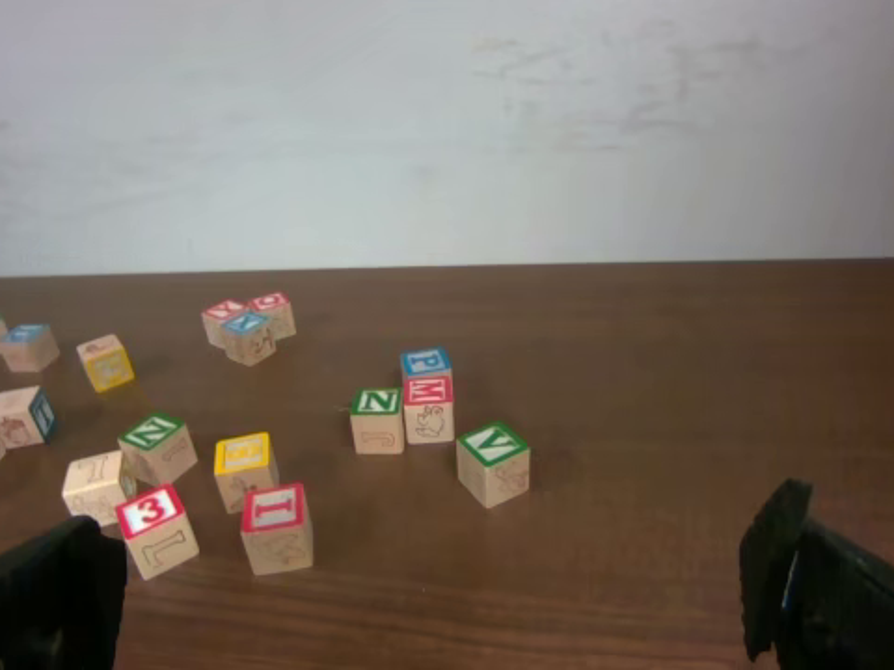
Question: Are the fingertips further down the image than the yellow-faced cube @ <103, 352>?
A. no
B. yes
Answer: B

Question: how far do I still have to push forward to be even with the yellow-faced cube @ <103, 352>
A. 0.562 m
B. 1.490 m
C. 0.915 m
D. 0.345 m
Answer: D

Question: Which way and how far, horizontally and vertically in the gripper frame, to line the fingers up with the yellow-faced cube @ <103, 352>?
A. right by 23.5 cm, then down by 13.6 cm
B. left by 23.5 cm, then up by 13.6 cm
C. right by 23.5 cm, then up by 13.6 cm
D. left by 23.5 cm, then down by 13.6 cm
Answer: D

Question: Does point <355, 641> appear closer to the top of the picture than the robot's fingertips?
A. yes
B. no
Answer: B

